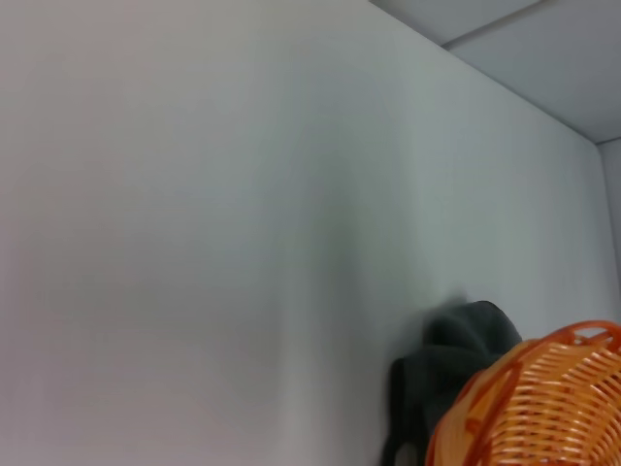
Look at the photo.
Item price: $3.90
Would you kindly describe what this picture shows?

A woven basket and a dark object sit at the lower right against a large, plain, pale surface.

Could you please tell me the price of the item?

The item costs $3.90.

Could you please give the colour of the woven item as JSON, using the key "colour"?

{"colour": "orange"}

Quick one: depth of the point at (x=506, y=129) (centimeters)? Say it as you would aloud.

Fifty-six centimetres

Which is the more faraway one, the point at (x=141, y=101) or the point at (x=446, y=358)?

The point at (x=446, y=358)

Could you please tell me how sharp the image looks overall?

Somewhat soft and blurry

